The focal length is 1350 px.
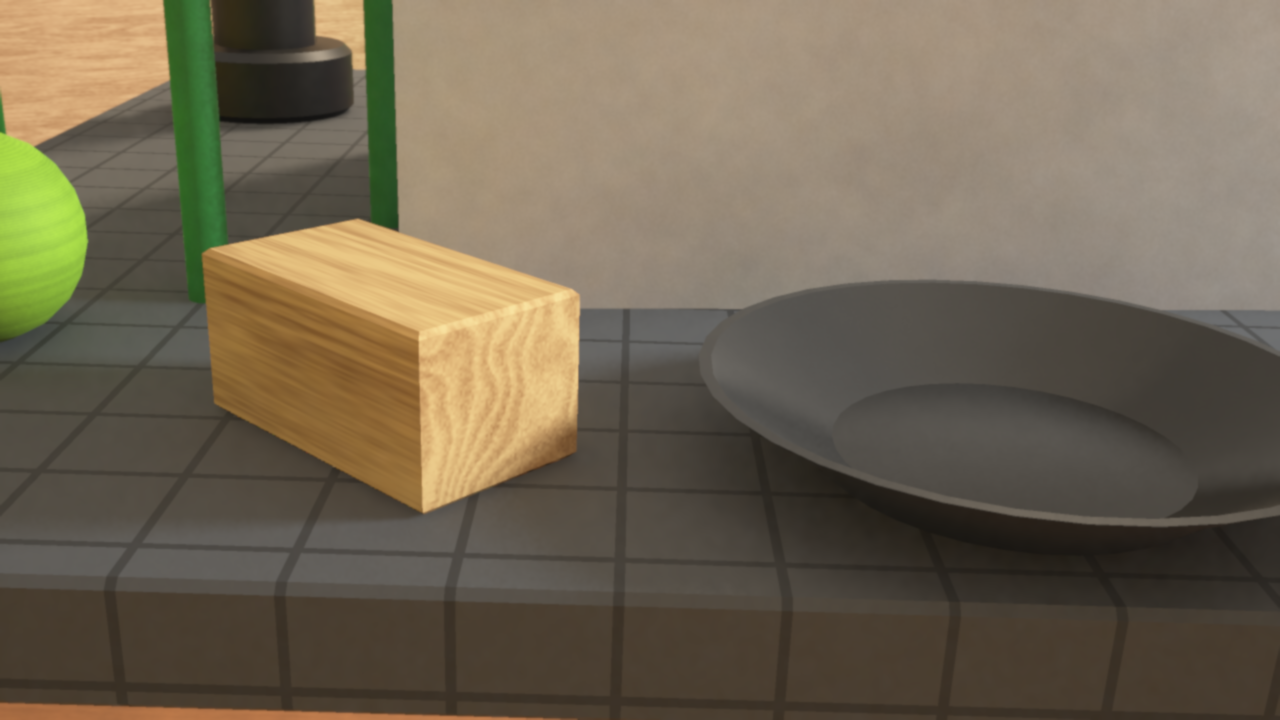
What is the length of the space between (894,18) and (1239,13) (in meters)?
0.108

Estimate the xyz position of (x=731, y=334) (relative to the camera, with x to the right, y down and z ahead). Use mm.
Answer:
(23, -6, 343)

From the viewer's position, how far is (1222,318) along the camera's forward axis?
0.441m

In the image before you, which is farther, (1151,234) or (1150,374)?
(1151,234)

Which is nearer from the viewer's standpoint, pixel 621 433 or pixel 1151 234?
pixel 621 433

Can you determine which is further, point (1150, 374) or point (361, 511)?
point (1150, 374)

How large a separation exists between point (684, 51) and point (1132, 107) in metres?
0.142

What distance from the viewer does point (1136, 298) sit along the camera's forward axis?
17.50 inches

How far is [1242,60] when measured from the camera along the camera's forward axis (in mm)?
419

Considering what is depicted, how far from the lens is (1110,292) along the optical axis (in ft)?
1.453

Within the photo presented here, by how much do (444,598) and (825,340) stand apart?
5.66 inches

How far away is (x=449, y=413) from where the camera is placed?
0.288 meters

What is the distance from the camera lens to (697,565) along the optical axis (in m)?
0.276

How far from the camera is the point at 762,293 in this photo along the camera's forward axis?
43.1 cm

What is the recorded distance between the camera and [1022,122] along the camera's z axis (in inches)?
16.52

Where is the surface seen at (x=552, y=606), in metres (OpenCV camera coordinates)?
(-0.017, 0.048, 0.264)

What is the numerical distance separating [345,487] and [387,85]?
0.744 ft

